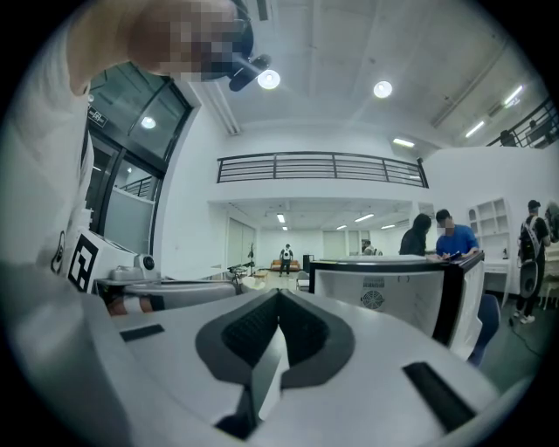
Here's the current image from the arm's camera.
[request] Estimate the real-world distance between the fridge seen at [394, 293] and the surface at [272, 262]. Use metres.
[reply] 7.33 m
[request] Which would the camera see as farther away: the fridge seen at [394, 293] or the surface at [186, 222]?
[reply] the surface at [186, 222]
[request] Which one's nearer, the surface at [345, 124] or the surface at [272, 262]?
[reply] the surface at [345, 124]
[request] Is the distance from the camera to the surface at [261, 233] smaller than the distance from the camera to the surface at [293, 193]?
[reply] no
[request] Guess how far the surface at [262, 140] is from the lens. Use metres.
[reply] 3.51 m
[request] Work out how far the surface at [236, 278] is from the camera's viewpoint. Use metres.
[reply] 4.01 m
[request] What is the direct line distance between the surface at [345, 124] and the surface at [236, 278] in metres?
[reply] 6.11 m
